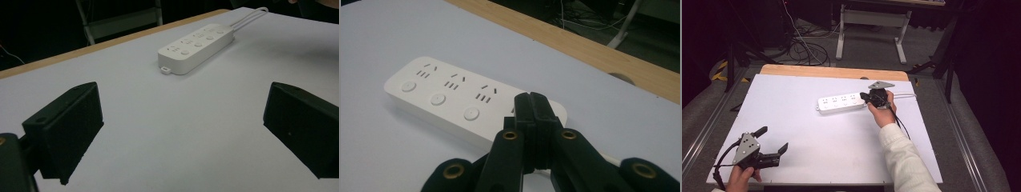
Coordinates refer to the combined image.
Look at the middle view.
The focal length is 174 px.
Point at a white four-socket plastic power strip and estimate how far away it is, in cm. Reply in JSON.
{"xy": [456, 102], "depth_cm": 17.7}
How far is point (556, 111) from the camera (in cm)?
17.0
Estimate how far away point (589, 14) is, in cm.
161.3
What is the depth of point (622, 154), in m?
0.176
